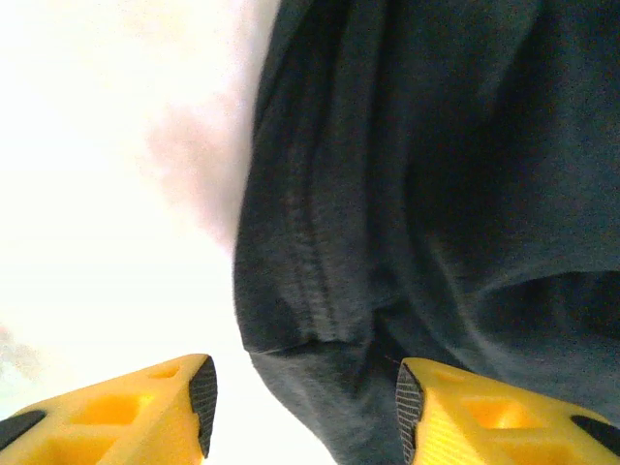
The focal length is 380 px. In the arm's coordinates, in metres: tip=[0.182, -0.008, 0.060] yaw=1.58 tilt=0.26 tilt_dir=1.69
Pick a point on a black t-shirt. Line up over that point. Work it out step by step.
Black t-shirt: pixel (436, 194)
Going straight down, the gripper lands at: (287, 320)
Error right in the picture ≈ 0.051 m
Error up in the picture ≈ 0.032 m
Picture right, in the arm's axes = (cos(yaw), sin(yaw)) = (cos(1.58), sin(1.58)) = (-0.009, 1.000)
Picture up, in the arm's axes = (-sin(yaw), cos(yaw)) = (-1.000, -0.009)
Move = error right × picture right + error up × picture up = 0.051 × (-0.009, 1.000) + 0.032 × (-1.000, -0.009) = (-0.032, 0.051) m
Target = tip + move = (0.182, -0.008) + (-0.032, 0.051) = (0.150, 0.043) m
Length of the move = √((-0.032)² + 0.051²) = 0.060 m
Lined up already (within 0.02 m)? 0.060 ≥ 0.02, so no
